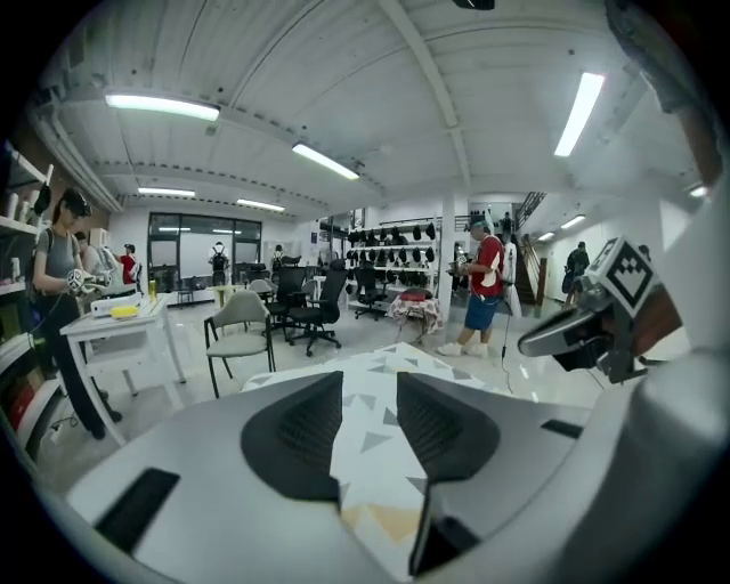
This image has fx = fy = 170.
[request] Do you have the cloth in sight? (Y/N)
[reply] Y
